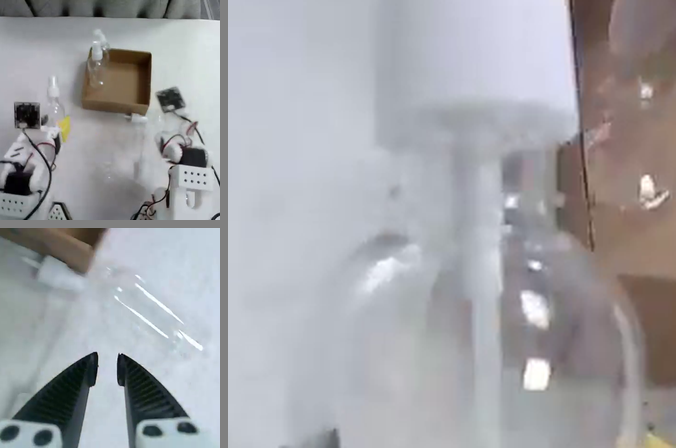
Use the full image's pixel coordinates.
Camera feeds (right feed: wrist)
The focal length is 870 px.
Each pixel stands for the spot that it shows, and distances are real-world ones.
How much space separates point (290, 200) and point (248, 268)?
0.099 ft

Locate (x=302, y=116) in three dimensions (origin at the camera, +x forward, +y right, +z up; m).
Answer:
(0.310, -0.053, 0.038)

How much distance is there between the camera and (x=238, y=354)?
0.244 m

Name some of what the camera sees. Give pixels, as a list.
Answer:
- clear bottle (476, 398)

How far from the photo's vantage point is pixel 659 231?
0.953ft

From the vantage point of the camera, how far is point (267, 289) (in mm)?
260

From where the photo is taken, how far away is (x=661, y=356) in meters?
0.241

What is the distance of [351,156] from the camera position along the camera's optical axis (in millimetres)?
298

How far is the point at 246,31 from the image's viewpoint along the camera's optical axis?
1.114 ft

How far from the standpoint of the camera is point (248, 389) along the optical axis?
23.7cm

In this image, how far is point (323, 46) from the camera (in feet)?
1.103

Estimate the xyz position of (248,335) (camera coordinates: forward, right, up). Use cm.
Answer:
(24.8, -5.9, -3.2)
